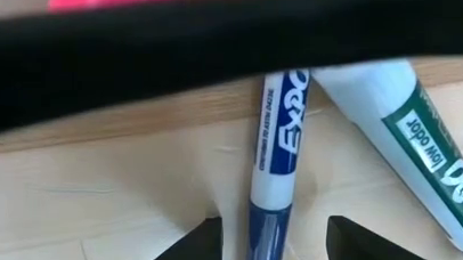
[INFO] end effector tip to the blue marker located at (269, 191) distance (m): 0.024
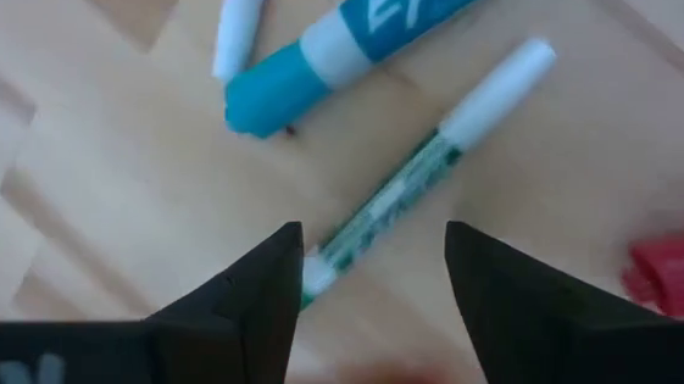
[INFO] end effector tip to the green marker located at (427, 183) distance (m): 0.020
